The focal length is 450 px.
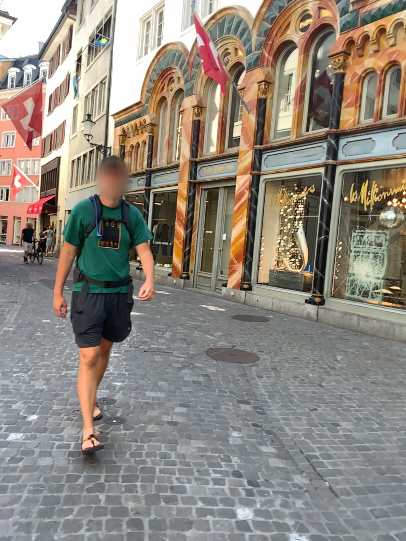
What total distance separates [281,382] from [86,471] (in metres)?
2.58

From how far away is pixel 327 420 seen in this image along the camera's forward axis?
3750 mm

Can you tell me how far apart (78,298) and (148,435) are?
3.48 ft

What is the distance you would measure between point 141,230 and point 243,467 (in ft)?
5.58

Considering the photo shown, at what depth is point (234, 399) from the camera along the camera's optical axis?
13.3ft

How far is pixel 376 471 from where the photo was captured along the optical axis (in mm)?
2936

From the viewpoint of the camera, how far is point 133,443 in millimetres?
2951

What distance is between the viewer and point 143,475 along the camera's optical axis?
2.58m

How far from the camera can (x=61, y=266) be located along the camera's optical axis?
311 centimetres

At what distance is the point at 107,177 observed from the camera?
2.90 metres

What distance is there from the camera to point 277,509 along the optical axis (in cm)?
241

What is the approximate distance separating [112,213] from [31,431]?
157cm

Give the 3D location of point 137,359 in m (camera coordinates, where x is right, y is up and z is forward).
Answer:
(-0.73, -1.00, 4.98)

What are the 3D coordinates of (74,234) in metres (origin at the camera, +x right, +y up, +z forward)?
(-0.87, 0.23, 3.02)

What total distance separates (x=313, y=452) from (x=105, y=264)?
1.94 m

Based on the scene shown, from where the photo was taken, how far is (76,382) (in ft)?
12.1

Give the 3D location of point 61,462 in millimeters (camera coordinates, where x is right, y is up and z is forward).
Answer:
(-837, -1139, 2646)
